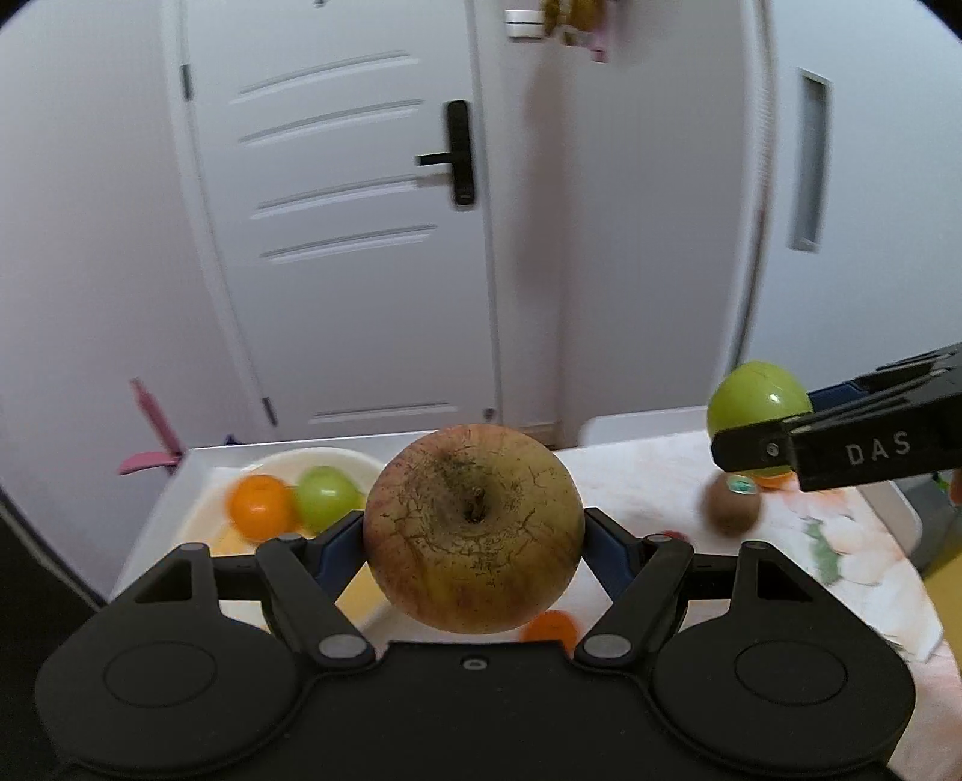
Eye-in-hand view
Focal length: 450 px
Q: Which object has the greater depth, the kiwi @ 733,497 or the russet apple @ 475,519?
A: The kiwi.
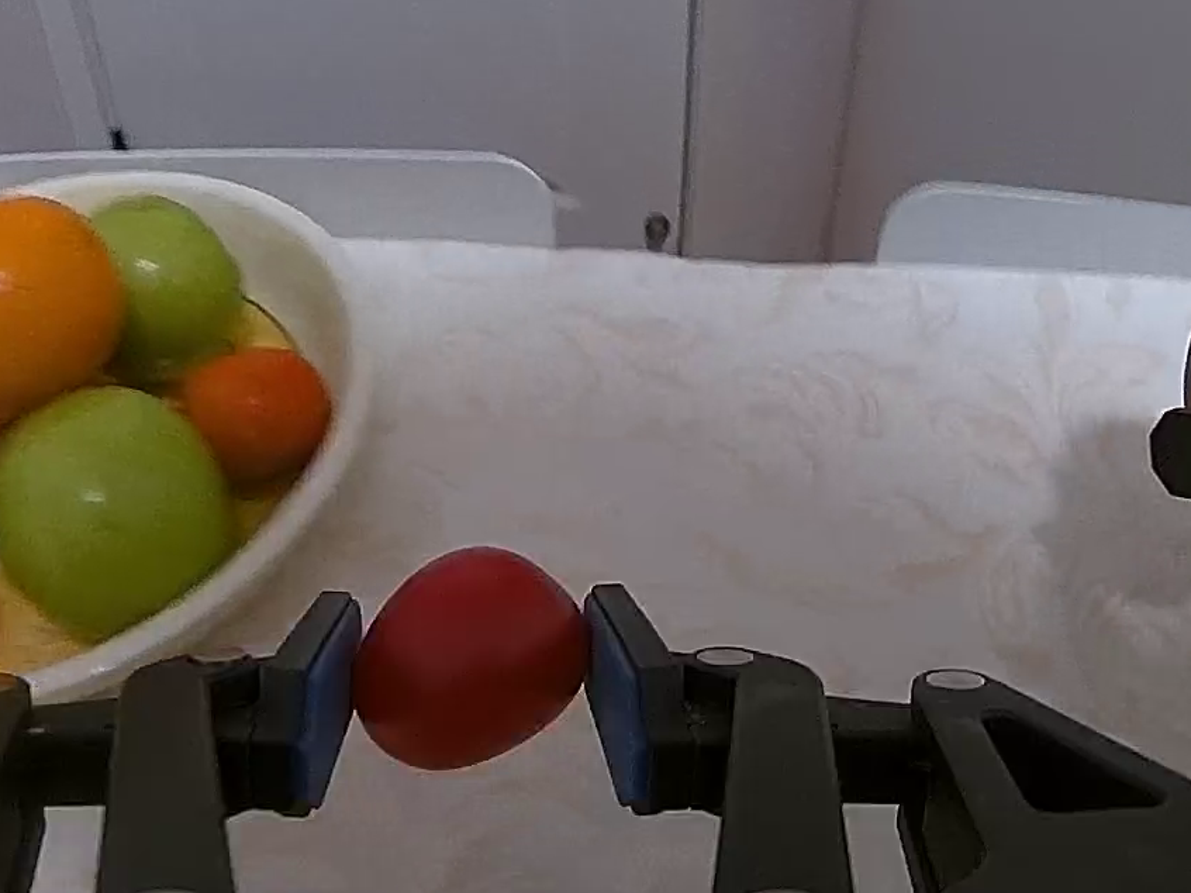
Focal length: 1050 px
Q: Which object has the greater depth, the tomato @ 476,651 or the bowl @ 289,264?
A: The bowl.
